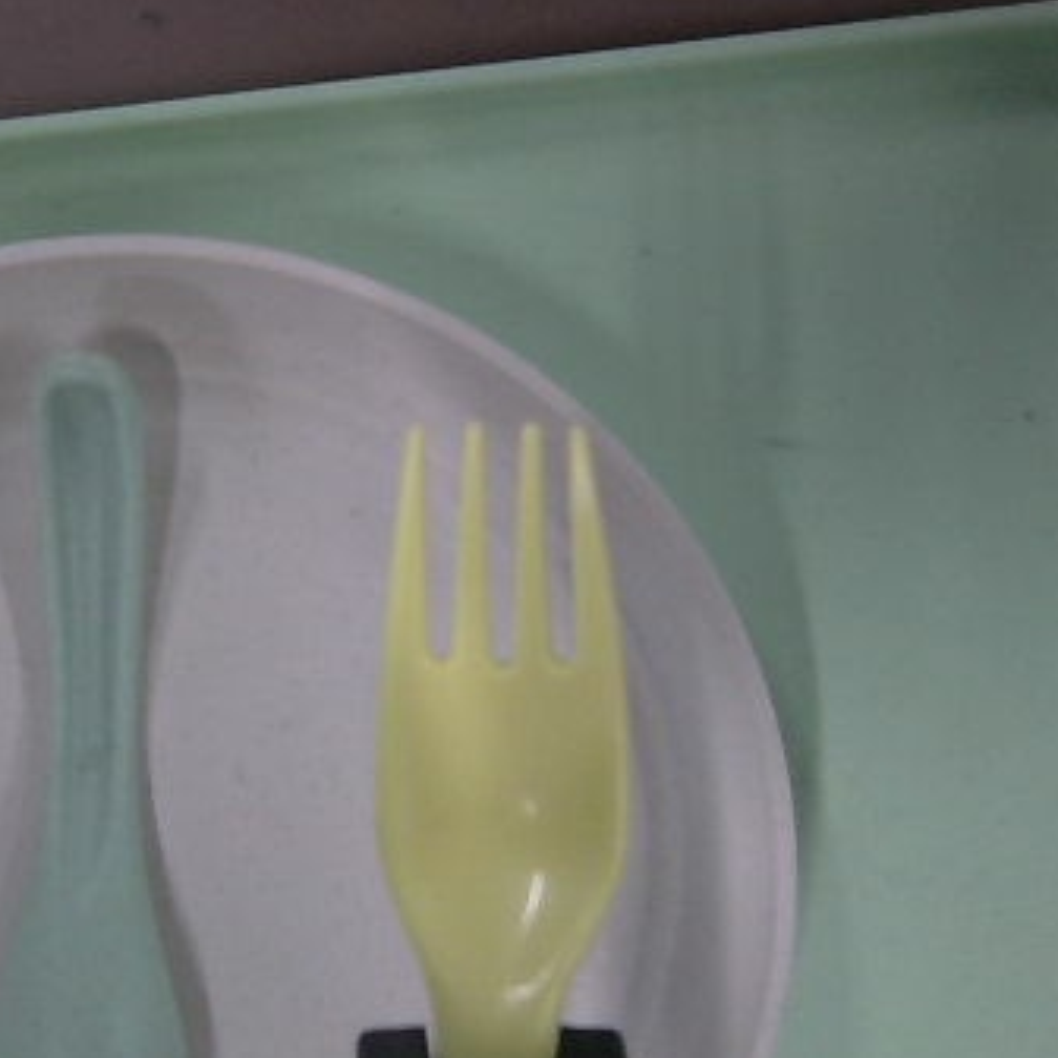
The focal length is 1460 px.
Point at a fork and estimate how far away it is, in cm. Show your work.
Pixel: (505, 804)
Endpoints: (392, 889), (615, 889)
Size in the image = 615 - 392 = 223 px
Real size ≈ 2.4 cm
Depth = focal length * real size / size in the image = 1460 * 2.4 / 223 = 15.7 cm
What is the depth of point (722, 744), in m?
0.229
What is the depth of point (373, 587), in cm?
23.6
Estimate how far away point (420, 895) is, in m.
0.158
